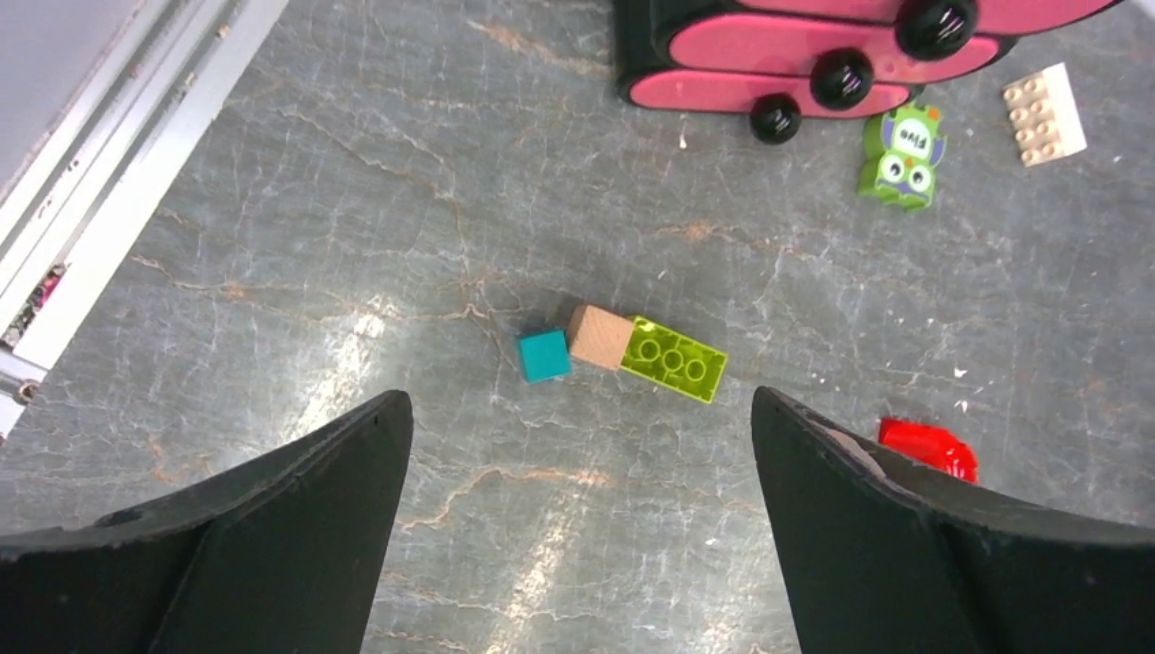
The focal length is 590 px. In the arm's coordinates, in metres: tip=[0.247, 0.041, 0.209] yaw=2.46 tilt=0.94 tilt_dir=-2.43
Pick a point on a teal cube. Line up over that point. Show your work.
Teal cube: pixel (542, 348)
Where the gripper would land: (497, 374)
Offset right in the picture ~ 0.022 m
Offset up in the picture ~ 0.015 m
Picture right, in the arm's axes = (cos(yaw), sin(yaw)) = (cos(2.46), sin(2.46)) = (-0.777, 0.630)
Picture up, in the arm's axes = (-sin(yaw), cos(yaw)) = (-0.630, -0.777)
Move = offset right * picture right + offset up * picture up = 0.022 * (-0.777, 0.630) + 0.015 * (-0.630, -0.777) = (-0.027, 0.002) m
New position = tip + move = (0.247, 0.041) + (-0.027, 0.002) = (0.220, 0.043) m
Distance to move = sqrt((-0.027)**2 + 0.002**2) = 0.027 m
Lined up to begin with (within 0.02 m)? 0.027 >= 0.02, so no
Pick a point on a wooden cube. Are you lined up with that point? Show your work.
Wooden cube: pixel (599, 330)
Where the gripper would land: (497, 374)
Offset right in the picture ~ 0.053 m
Offset up in the picture ~ 0.025 m
Picture right, in the arm's axes = (cos(yaw), sin(yaw)) = (cos(2.46), sin(2.46)) = (-0.777, 0.630)
Picture up, in the arm's axes = (-sin(yaw), cos(yaw)) = (-0.630, -0.777)
Move = offset right * picture right + offset up * picture up = 0.053 * (-0.777, 0.630) + 0.025 * (-0.630, -0.777) = (-0.057, 0.014) m
New position = tip + move = (0.247, 0.041) + (-0.057, 0.014) = (0.190, 0.055) m
Distance to move = sqrt((-0.057)**2 + 0.014**2) = 0.059 m
Lined up (within 0.02 m)? 0.059 >= 0.02, so no
